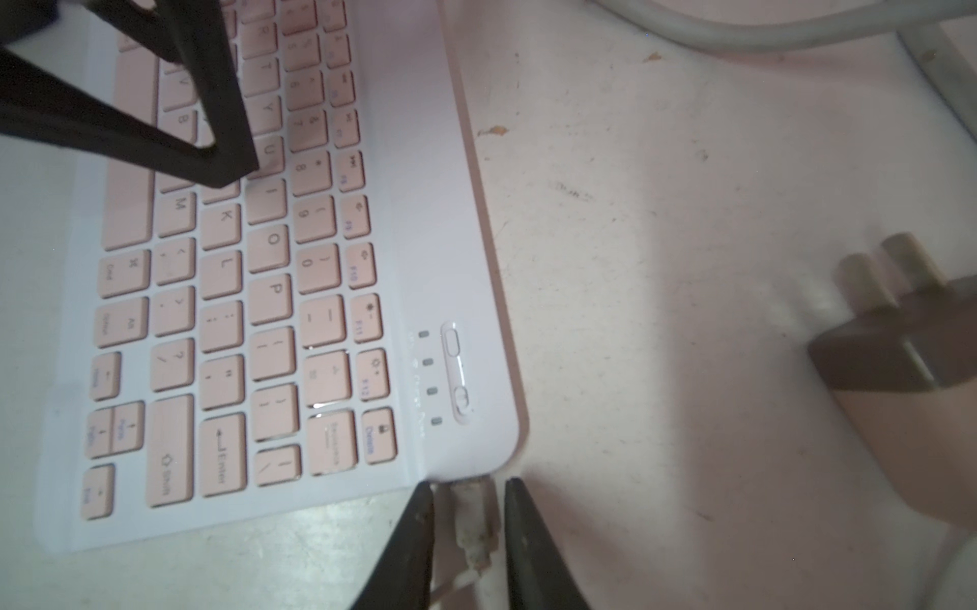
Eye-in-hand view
Width-wise, the white plug near (471, 519) comes in at 1.1 centimetres.
Comparing the pink keyboard near (423, 212) and the white plug near (471, 519), the smaller distance from the camera belongs to the white plug.
A string stretched from the pink keyboard near (423, 212) to the white plug near (471, 519) would measure 8.9 centimetres.
